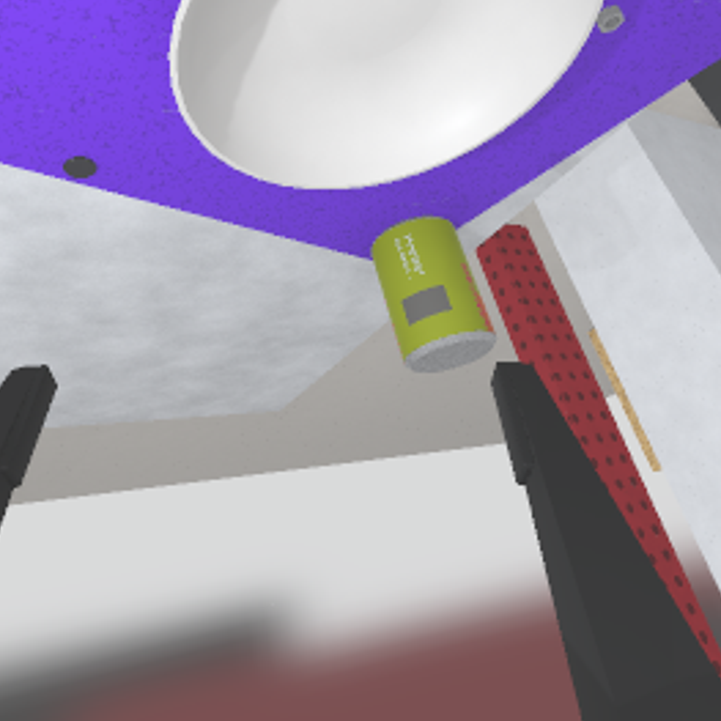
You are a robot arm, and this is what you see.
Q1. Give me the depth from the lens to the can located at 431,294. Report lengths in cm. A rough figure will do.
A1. 47

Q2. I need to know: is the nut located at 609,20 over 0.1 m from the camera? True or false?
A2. true

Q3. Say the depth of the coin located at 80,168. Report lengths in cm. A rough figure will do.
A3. 34

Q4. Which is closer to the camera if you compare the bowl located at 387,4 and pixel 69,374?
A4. bowl located at 387,4

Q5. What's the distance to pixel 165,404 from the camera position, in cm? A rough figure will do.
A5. 79

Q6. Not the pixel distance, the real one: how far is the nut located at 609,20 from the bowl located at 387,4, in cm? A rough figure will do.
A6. 14

